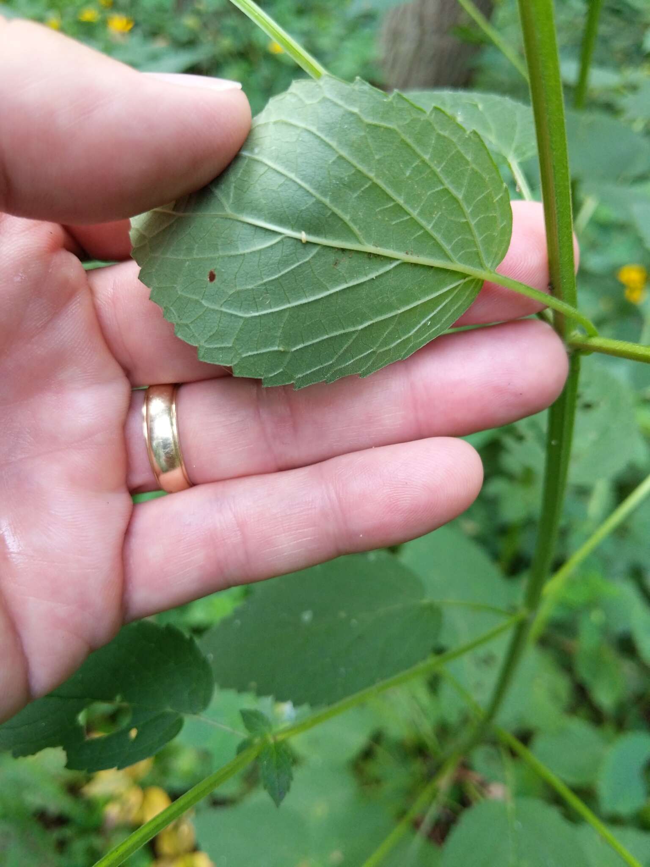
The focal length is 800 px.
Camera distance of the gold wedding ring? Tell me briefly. The gold wedding ring sits about 168 millimeters away.
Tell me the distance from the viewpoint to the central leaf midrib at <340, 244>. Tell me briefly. It's about 126 millimeters away.
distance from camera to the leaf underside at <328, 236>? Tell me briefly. The leaf underside at <328, 236> sits about 126 millimeters away.
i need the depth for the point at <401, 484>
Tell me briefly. Looks like 153 millimeters.
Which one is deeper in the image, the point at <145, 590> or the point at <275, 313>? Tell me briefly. It would be the point at <145, 590>.
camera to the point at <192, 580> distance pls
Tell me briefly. That's 164 millimeters.
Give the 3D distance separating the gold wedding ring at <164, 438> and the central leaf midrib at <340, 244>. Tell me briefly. 63 millimeters
